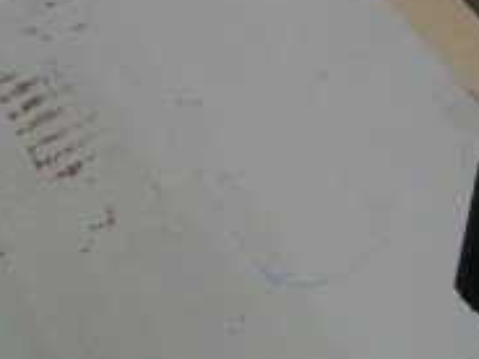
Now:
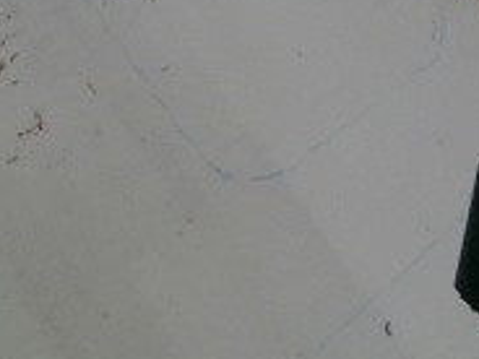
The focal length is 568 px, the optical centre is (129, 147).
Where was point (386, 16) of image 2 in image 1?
[421, 144]
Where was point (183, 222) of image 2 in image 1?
[236, 321]
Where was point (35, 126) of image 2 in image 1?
[106, 221]
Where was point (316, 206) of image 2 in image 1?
[357, 316]
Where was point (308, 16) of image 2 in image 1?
[351, 139]
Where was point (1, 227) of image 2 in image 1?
[71, 312]
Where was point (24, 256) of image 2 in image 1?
[91, 341]
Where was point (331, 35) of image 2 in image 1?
[372, 157]
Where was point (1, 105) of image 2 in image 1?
[77, 199]
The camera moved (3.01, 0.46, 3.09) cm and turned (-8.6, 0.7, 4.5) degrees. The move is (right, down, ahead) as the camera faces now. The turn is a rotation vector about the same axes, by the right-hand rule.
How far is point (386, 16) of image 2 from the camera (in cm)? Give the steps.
Match in image 1: (421, 144)
Lens distortion: small
Corrected for the turn = (421, 144) rotated by (8.6, -0.7, -4.5) degrees = (412, 35)
Disparity in x = 412 − 386 = 26 px
Pixels from centre = 412 − 129 = 283 px
Depth = (focal length × move right − pixels from centre × move ahead) ÷ disparity = (568 × 3.01 − 283 × 3.09) ÷ 26 = (1709.68 − 874.47) ÷ 26 = 835.21 ÷ 26 = 32.1 cm
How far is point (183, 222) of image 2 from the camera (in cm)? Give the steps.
Match in image 1: (236, 321)
Lens distortion: small
Corrected for the turn = (236, 321) rotated by (8.6, -0.7, -4.5) degrees = (235, 223)
Disparity in x = 235 − 183 = 52 px
Pixels from centre = 235 − 129 = 106 px
Depth = (focal length × move right − pixels from centre × move ahead) ÷ disparity = (568 × 3.01 − 106 × 3.09) ÷ 52 = (1709.68 − 327.54) ÷ 52 = 1382.14 ÷ 52 = 26.6 cm
